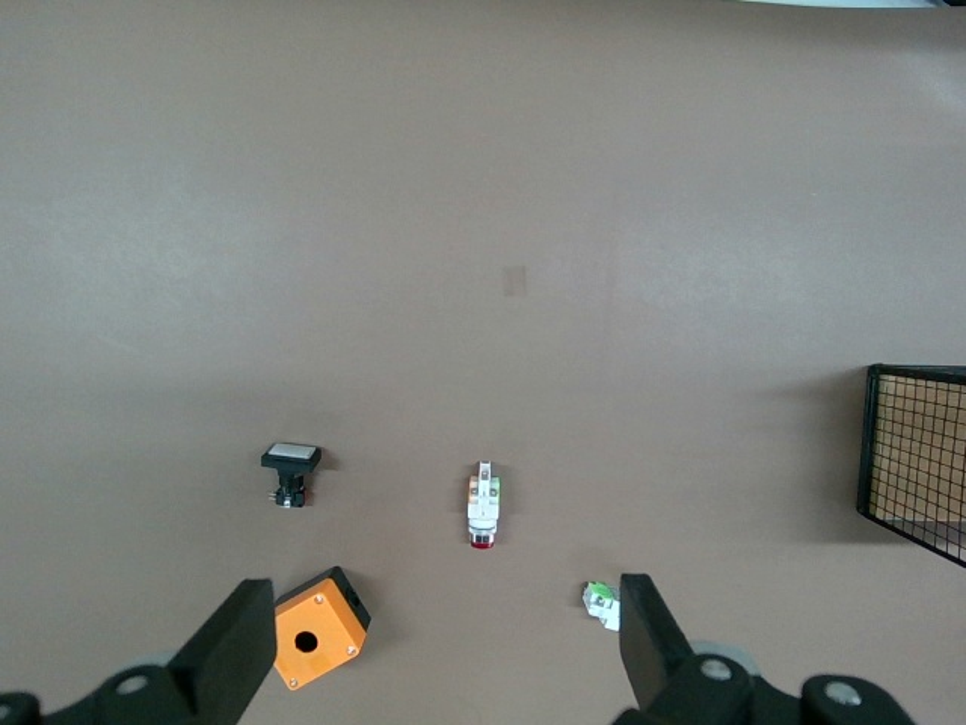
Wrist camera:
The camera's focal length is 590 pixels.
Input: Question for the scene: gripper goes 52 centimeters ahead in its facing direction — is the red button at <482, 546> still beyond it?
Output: No
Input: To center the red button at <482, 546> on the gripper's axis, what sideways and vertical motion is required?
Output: 0.4 centimeters right, then 15.1 centimeters down
